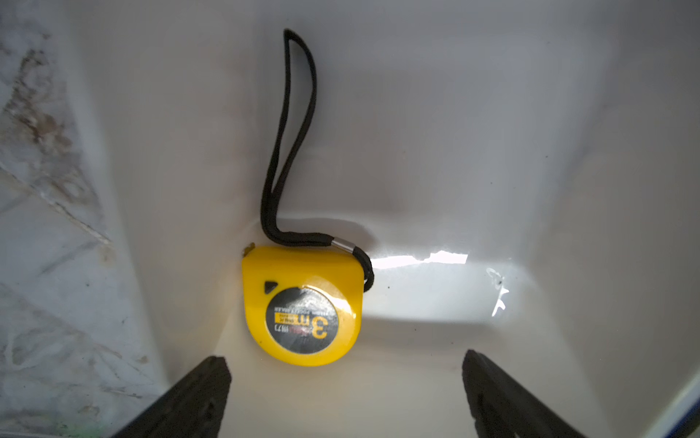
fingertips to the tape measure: 3.6 centimetres
